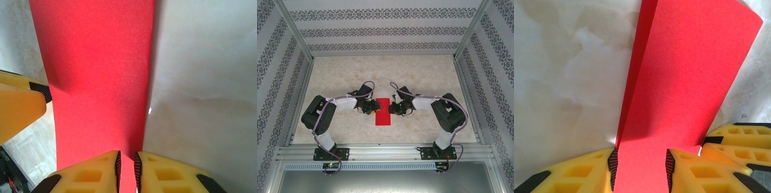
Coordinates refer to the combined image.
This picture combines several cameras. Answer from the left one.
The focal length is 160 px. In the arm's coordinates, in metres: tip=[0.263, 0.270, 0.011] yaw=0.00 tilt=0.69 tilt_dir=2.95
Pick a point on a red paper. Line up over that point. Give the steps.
Red paper: at (96, 80)
Spot straight below the gripper: (131, 156)
Gap right in the image ≈ -0.026 m
Gap up in the image ≈ 0.042 m
Image right, in the arm's axes = (cos(yaw), sin(yaw)) = (cos(0.00), sin(0.00)) = (1.000, 0.000)
Image up, in the arm's axes = (-sin(yaw), cos(yaw)) = (0.000, 1.000)
Move = gap right * image right + gap up * image up = -0.026 * (1.000, 0.000) + 0.042 * (0.000, 1.000) = (-0.026, 0.042) m
New position = tip + move = (0.263, 0.270) + (-0.026, 0.042) = (0.237, 0.312) m
Distance to move = sqrt((-0.026)^2 + 0.042^2) = 0.049 m
Lined up before moving (within 0.02 m)? 0.049 >= 0.02, so no
